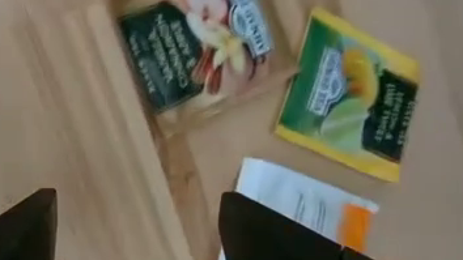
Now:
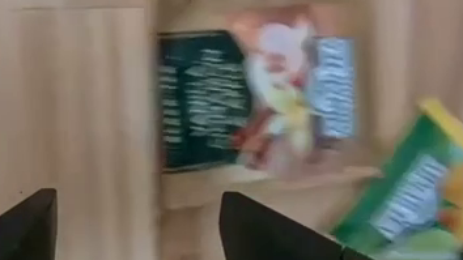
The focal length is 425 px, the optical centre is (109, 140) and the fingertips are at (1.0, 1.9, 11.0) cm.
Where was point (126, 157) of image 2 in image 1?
[123, 114]
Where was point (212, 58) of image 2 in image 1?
[162, 22]
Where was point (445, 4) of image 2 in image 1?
out of view
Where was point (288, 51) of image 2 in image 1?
[211, 2]
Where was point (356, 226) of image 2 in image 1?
[297, 113]
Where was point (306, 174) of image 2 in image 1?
[249, 86]
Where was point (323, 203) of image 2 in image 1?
[267, 104]
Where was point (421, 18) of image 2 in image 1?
out of view
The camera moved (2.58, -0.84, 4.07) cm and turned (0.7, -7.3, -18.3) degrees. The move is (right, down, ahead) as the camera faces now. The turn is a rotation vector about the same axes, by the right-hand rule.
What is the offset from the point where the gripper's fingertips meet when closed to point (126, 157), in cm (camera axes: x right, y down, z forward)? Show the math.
Same point in image 1: (123, 114)
Lens distortion: small
Without the rotation = (123, 114) rotated by (-0.7, 7.3, 18.3) degrees = (184, 133)
Parallax in x = 184 - 126 = 58 px
Pixels from centre = 184 - 109 = 75 px
Depth = (focal length * move right - pixels from centre * move ahead) / parallax = (425 * 2.58 - 75 * 4.07) / 58 = (1096.5 - 305.25) / 58 = 791.25 / 58 = 13.6 cm
Right of the camera = (x - centre x) * depth / focal length = (126 - 109) * 13.6 / 425 = 0.5 cm
Down from the camera = (y - centre y) * depth / focal length = (157 - 140) * 13.6 / 425 = 0.5 cm
From the fingertips = (right, down, depth) - fingertips = (0.5, 0.5, 13.6) - (1.0, 1.9, 11.0) = (-0.5, -1.4, 2.6) cm
If I closed now, would that point be between the fingertips? no
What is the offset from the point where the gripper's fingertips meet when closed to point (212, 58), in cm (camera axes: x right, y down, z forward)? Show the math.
Same point in image 1: (162, 22)
Lens distortion: small
Without the rotation = (162, 22) rotated by (-0.7, 7.3, 18.3) degrees = (252, 56)
Parallax in x = 252 - 212 = 40 px
Pixels from centre = 252 - 109 = 143 px
Depth = (focal length * move right - pixels from centre * move ahead) / parallax = (425 * 2.58 - 143 * 4.07) / 40 = (1096.5 - 582.01) / 40 = 514.49 / 40 = 12.9 cm
Right of the camera = (x - centre x) * depth / focal length = (212 - 109) * 12.9 / 425 = 3.1 cm
Down from the camera = (y - centre y) * depth / focal length = (58 - 140) * 12.9 / 425 = -2.5 cm
From the fingertips = (right, down, depth) - fingertips = (3.1, -2.5, 12.9) - (1.0, 1.9, 11.0) = (2.1, -4.4, 1.9) cm
If I closed now, would that point be between the fingertips? no
